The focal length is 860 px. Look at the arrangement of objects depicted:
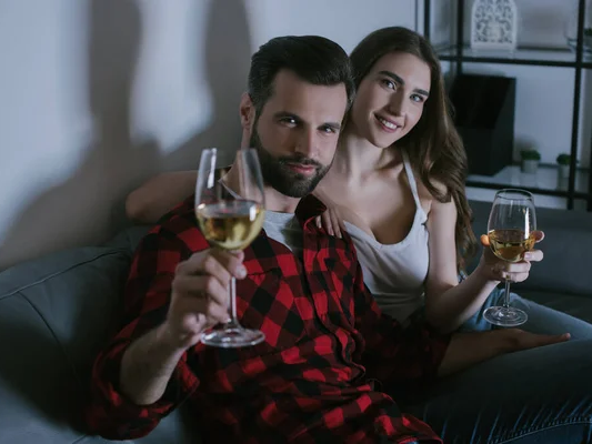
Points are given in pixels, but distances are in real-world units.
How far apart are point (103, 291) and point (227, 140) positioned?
0.84 metres

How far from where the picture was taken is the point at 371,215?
2022 millimetres

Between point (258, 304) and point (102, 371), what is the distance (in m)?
0.33

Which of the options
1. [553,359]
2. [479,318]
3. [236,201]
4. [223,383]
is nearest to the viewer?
[236,201]

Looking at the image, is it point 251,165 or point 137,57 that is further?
point 137,57

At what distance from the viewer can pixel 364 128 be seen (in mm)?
2020

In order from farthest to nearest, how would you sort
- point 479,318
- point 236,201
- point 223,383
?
point 479,318 → point 223,383 → point 236,201

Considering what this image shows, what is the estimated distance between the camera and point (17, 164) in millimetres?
1512

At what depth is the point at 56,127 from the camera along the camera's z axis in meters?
1.59

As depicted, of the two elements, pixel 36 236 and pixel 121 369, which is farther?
pixel 36 236

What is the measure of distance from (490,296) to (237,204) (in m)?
1.20

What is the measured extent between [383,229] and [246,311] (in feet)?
2.07

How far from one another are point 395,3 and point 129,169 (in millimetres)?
1585

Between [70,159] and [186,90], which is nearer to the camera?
[70,159]

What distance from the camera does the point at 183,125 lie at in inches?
78.7

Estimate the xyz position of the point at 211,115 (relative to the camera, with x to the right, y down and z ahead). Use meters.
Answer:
(-0.21, -0.26, 2.12)

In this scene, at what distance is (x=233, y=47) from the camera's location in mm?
2185

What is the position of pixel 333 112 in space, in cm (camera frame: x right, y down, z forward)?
(7, -20, 157)

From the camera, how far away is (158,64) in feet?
6.15

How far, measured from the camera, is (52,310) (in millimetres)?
1355

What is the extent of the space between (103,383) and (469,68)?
2.72 m

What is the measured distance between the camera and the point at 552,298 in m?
2.36

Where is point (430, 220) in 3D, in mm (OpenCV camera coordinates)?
(318, -4, 2032)
